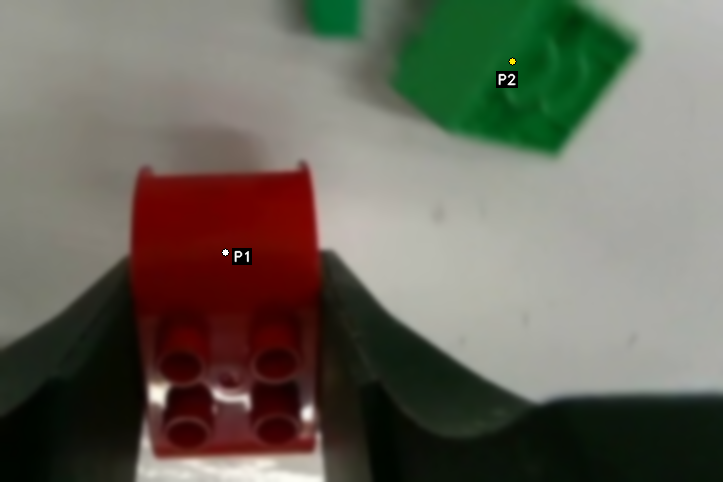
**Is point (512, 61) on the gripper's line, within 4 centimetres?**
nope

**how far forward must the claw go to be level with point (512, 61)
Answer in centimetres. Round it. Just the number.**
2

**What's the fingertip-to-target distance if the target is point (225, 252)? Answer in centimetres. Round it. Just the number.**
3

